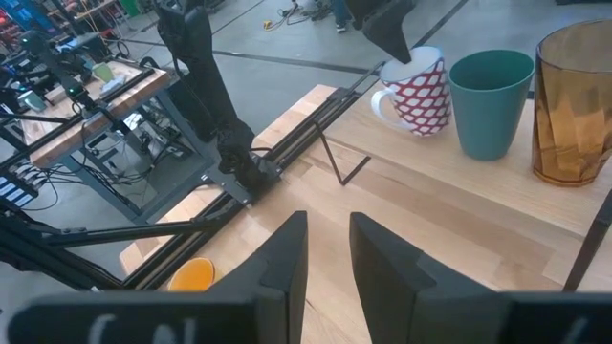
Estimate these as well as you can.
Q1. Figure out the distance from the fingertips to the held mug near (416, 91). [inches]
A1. about 13.5 inches

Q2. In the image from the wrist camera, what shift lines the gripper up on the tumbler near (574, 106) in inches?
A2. right 9.1 inches and up 0.5 inches

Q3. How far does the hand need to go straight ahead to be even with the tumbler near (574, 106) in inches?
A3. about 7.3 inches

